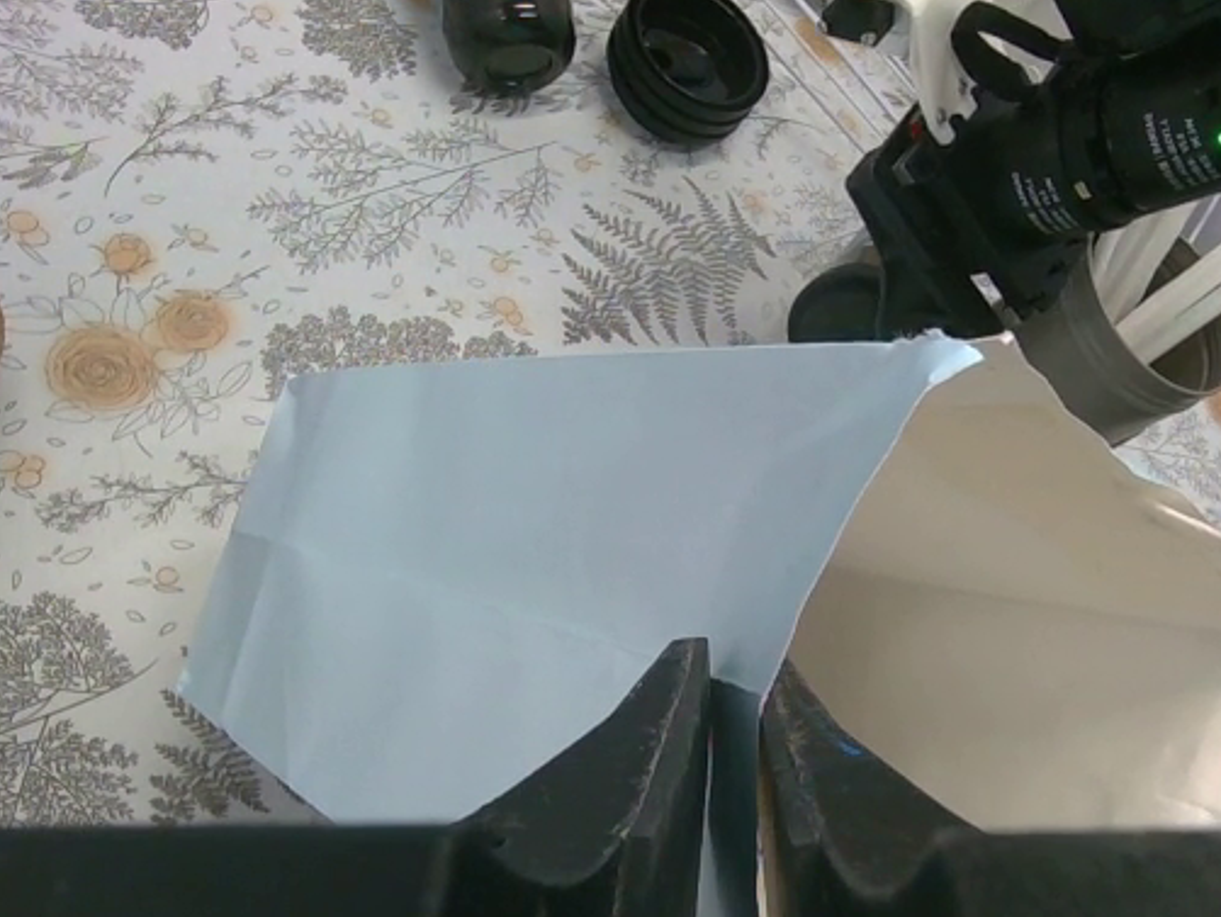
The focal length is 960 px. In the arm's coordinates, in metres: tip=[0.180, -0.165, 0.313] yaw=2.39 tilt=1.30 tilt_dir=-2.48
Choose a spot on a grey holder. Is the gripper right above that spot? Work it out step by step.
Grey holder: at (1122, 395)
Spot straight below the gripper: (728, 666)
Error right in the picture ≈ 0.292 m
Error up in the picture ≈ 0.209 m
Picture right, in the arm's axes = (cos(yaw), sin(yaw)) = (cos(2.39), sin(2.39)) = (-0.731, 0.683)
Picture up, in the arm's axes = (-sin(yaw), cos(yaw)) = (-0.683, -0.731)
Move = error right × picture right + error up × picture up = 0.292 × (-0.731, 0.683) + 0.209 × (-0.683, -0.731) = (-0.356, 0.047) m
Target = tip + move = (0.180, -0.165) + (-0.356, 0.047) = (-0.176, -0.118) m
Length of the move = √((-0.356)² + 0.047²) = 0.359 m
Lined up (within 0.02 m)? 0.359 ≥ 0.02, so no
